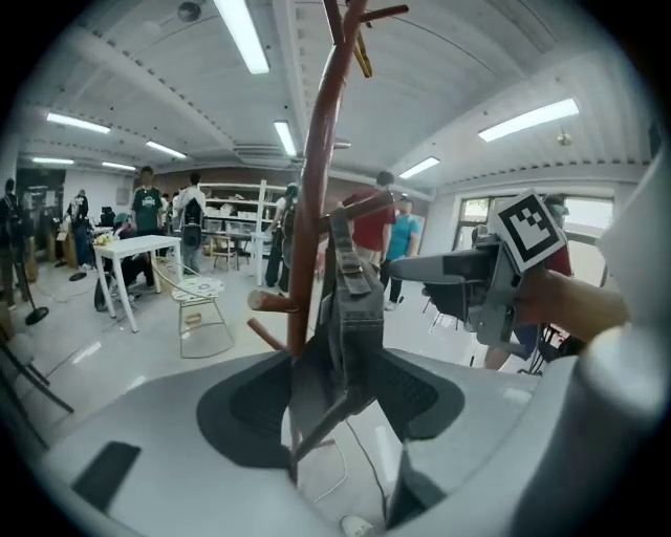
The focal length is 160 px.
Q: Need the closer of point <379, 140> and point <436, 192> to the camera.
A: Point <379, 140>.
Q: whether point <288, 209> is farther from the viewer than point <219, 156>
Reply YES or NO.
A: NO.
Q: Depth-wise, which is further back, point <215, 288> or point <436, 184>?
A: Point <436, 184>.
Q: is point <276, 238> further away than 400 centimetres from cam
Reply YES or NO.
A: NO.
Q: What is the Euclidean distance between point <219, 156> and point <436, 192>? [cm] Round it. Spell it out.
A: Six hundred fifteen centimetres.
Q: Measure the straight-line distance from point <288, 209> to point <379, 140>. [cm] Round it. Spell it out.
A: Two hundred twenty-three centimetres.
